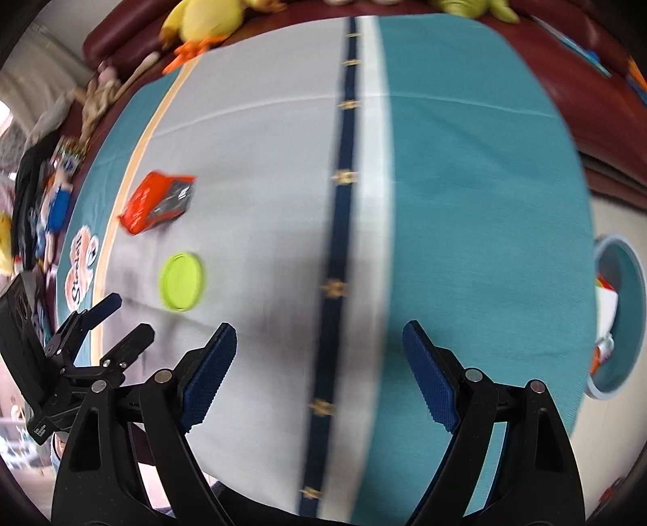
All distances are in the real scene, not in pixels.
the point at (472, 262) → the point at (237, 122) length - 278 millimetres
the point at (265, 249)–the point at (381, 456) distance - 187 millimetres
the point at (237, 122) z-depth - 247 millimetres
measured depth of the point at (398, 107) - 200 millimetres
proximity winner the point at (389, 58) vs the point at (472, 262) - The point at (472, 262)
